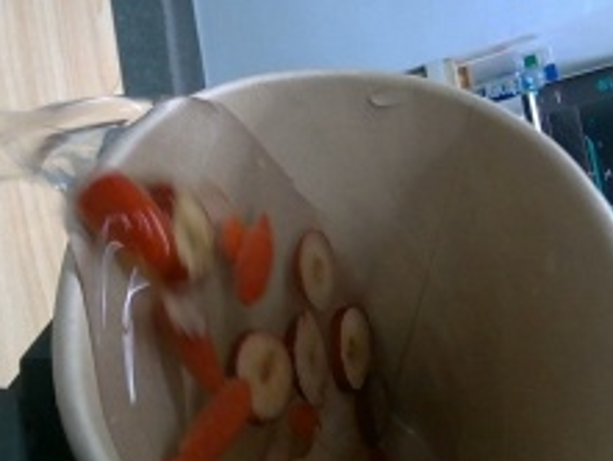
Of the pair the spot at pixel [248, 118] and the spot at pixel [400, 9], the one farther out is the spot at pixel [400, 9].
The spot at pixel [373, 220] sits 0.123 m from the camera.
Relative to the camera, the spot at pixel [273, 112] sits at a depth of 0.101 m.
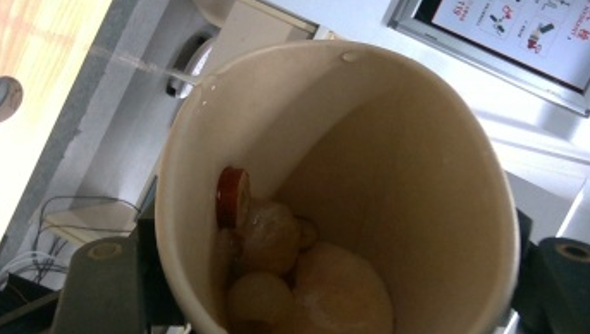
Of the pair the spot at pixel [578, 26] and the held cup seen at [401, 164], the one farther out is the spot at pixel [578, 26].
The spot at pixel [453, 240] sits 0.091 m from the camera.
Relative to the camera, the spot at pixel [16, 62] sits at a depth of 0.342 m.
